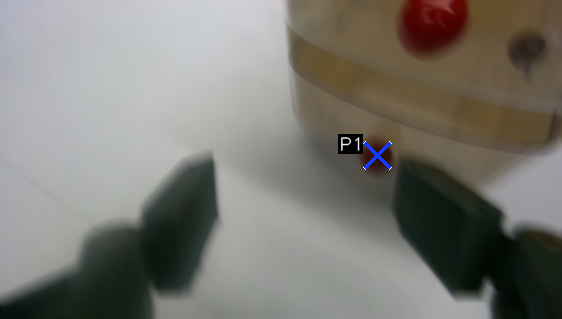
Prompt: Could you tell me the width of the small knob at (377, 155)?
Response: Approximately 17 mm

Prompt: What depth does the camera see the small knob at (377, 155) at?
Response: Approximately 150 mm

